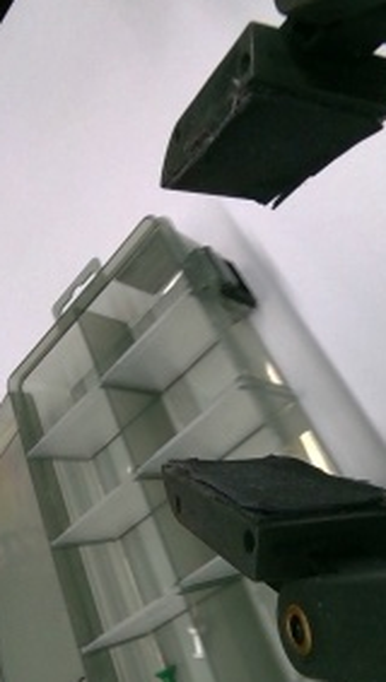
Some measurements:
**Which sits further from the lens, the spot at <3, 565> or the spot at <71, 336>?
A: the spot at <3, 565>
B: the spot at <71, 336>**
A: the spot at <3, 565>

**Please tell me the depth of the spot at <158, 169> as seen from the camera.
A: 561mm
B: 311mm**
B: 311mm

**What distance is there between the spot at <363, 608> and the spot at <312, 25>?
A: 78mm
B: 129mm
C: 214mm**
A: 78mm

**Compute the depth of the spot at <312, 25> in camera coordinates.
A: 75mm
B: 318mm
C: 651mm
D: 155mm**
A: 75mm

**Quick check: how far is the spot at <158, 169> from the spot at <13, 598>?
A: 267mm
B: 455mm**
A: 267mm

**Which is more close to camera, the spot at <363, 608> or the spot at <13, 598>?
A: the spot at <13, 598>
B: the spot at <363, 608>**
B: the spot at <363, 608>

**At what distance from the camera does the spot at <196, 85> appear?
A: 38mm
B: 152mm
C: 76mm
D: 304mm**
D: 304mm

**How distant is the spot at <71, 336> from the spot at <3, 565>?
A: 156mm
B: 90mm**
A: 156mm

